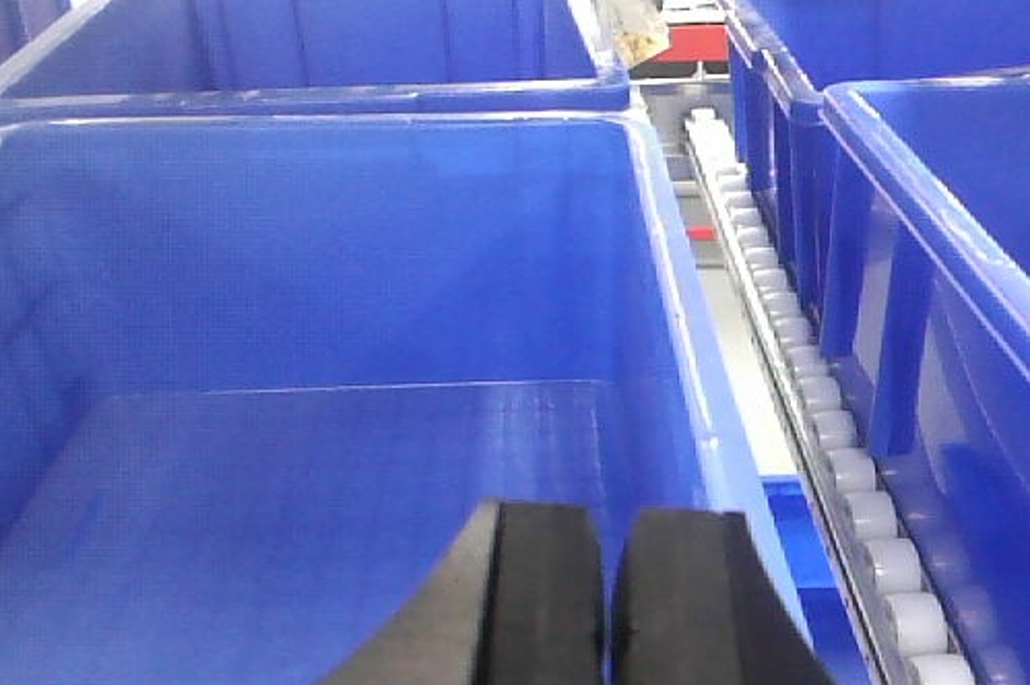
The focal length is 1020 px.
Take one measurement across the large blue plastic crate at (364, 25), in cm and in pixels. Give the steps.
Real size ≈ 35.0 cm
Edges: (46, 36), (592, 18)
Apparent size = sqrt((592 - 46)^2 + (36 - 18)^2) = 546 px
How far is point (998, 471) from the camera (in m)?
0.404
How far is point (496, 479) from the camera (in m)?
0.526
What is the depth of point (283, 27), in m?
0.945
